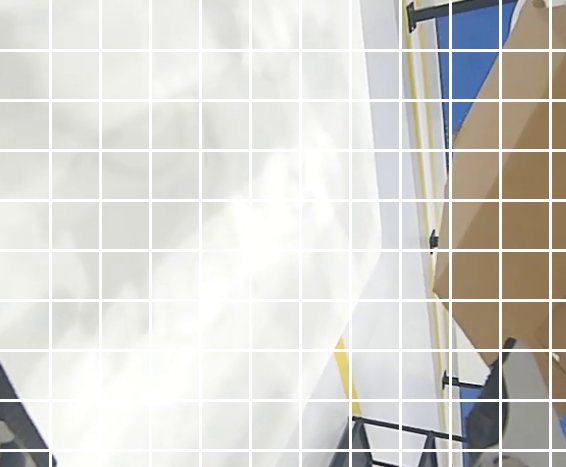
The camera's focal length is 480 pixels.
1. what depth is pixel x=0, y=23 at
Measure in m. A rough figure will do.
0.20 m
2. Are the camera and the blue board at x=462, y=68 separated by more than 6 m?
no
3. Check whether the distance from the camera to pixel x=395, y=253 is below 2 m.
no
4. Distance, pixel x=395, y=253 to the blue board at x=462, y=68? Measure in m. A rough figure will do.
1.15 m
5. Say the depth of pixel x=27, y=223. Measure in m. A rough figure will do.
0.21 m
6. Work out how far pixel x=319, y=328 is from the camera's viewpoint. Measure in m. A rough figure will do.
0.52 m
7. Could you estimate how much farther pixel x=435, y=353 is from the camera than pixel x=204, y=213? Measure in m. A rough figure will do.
3.29 m
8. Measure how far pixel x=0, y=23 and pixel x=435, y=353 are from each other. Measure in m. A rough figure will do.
3.79 m
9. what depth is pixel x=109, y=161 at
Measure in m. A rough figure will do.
0.26 m
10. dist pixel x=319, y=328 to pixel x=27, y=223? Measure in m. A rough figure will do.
0.37 m
